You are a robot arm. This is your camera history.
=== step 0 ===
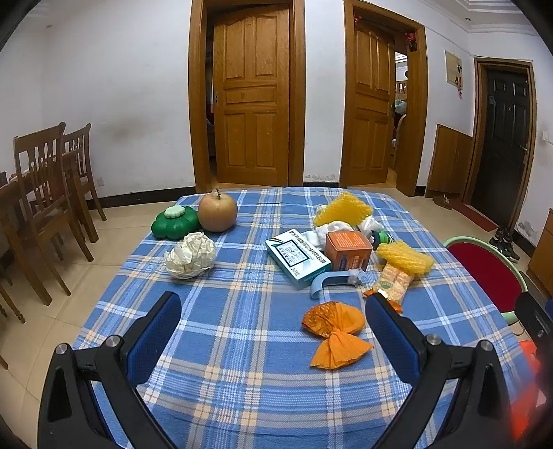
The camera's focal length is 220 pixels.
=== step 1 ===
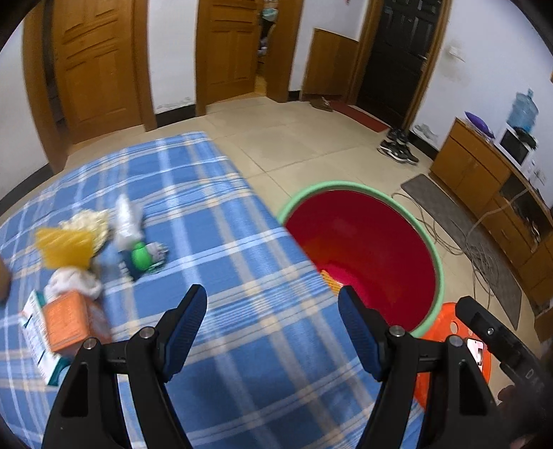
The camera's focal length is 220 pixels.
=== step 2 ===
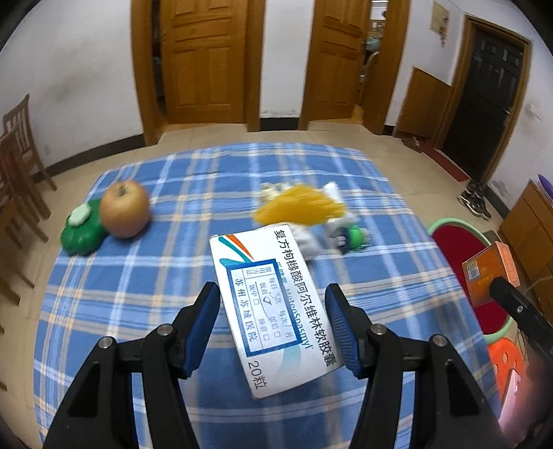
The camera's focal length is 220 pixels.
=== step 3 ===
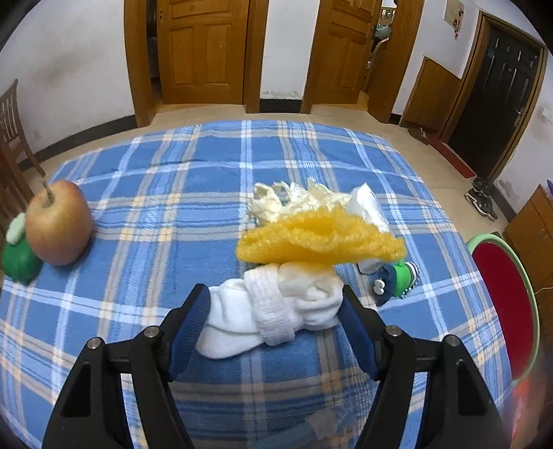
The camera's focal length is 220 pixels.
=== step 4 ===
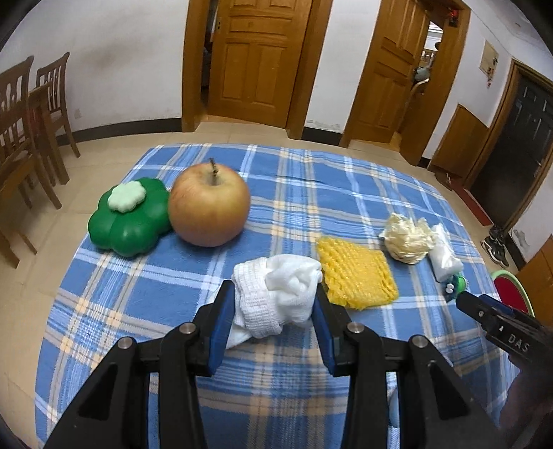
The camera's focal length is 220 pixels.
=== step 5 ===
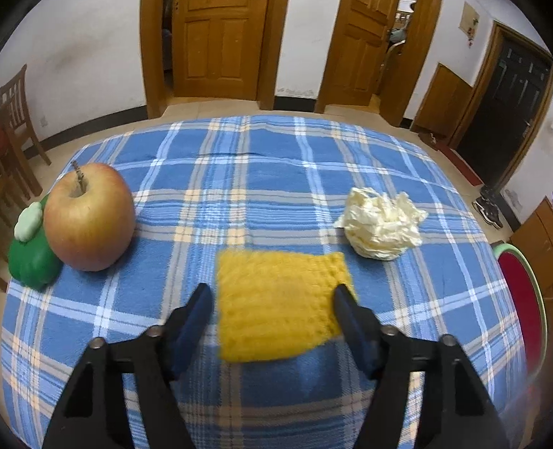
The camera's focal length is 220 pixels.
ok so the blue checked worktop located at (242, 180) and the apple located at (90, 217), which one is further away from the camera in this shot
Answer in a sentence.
I'd go with the blue checked worktop.
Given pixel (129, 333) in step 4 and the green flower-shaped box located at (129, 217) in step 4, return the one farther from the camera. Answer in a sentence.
It's the green flower-shaped box located at (129, 217) in step 4.
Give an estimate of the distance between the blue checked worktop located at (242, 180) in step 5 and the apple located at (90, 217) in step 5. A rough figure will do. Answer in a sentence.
I'd say 0.12m.
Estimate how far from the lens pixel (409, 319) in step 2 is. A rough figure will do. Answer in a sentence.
The depth is 0.18m.
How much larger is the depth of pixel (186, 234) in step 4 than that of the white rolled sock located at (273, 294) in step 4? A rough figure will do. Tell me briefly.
0.05m behind.
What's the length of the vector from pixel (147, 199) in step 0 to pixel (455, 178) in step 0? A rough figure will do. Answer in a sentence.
I'd say 3.55m.
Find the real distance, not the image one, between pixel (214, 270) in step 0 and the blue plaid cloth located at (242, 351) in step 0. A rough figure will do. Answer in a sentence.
That's roughly 0.13m.
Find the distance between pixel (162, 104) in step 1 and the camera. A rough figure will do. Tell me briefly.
Close to 1.36m.
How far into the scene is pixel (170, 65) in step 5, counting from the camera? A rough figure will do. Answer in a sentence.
The camera is 1.49m from pixel (170, 65) in step 5.
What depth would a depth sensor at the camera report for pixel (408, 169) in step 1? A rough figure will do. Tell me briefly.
About 1.52m from the camera.
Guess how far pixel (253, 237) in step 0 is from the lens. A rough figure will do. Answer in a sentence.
The depth is 0.35m.
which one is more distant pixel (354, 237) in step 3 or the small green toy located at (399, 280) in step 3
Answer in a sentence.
It's the small green toy located at (399, 280) in step 3.
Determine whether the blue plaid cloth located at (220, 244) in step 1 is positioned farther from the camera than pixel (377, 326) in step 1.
Yes
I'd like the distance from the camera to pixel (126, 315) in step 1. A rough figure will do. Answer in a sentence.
It's roughly 0.15m from the lens.
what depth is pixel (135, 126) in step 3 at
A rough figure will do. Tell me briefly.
About 1.35m from the camera.
